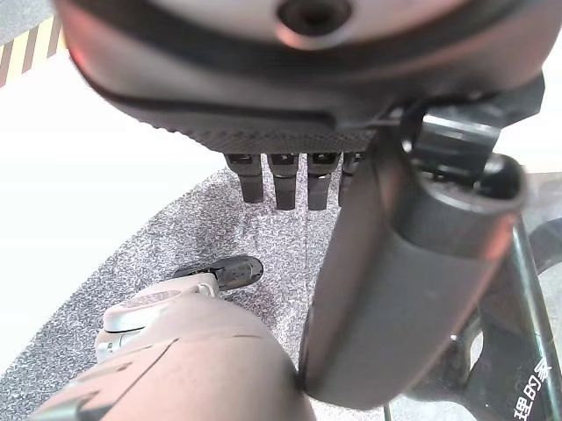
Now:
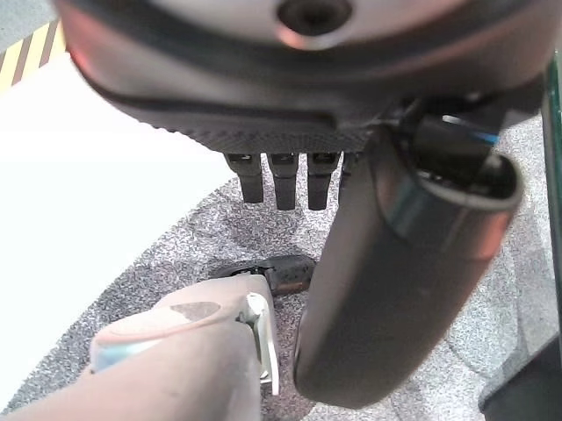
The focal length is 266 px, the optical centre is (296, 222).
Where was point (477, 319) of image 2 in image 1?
hidden
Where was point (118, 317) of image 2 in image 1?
[86, 315]
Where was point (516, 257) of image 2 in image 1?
hidden
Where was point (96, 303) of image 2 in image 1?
[65, 304]
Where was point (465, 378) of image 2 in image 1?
hidden
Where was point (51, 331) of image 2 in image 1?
[25, 331]
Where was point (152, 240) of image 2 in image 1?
[114, 249]
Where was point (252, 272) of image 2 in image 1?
[205, 272]
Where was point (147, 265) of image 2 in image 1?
[111, 270]
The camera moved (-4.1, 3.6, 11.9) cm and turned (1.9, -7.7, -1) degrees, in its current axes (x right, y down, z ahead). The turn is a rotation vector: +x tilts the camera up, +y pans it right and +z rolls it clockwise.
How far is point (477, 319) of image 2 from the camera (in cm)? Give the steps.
In image 1: hidden, so can't triangulate
Estimated depth: about 52.8 cm
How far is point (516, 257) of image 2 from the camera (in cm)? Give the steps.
In image 1: hidden, so can't triangulate
Estimated depth: about 55.8 cm
